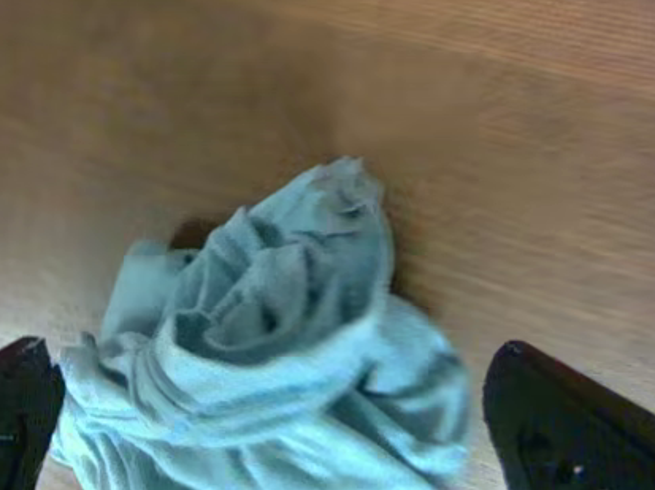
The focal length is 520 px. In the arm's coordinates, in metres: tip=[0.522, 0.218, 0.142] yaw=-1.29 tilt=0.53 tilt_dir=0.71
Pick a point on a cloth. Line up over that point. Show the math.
Cloth: at (267, 400)
Going straight down, the gripper lands at: (334, 341)
Gap right in the picture ≈ -0.025 m
Gap up in the picture ≈ -0.022 m
Picture right, in the arm's axes = (cos(yaw), sin(yaw)) = (cos(-1.29), sin(-1.29)) = (0.277, -0.961)
Picture up, in the arm's axes = (-sin(yaw), cos(yaw)) = (0.961, 0.277)
Move = gap right × picture right + gap up × picture up = -0.025 × (0.277, -0.961) + (-0.022) × (0.961, 0.277) = (-0.028, 0.018) m
New position = tip + move = (0.522, 0.218) + (-0.028, 0.018) = (0.494, 0.236) m
Distance to move = √((-0.028)² + 0.018²) = 0.033 m
Already lined up (within 0.02 m)? 0.033 ≥ 0.02, so no
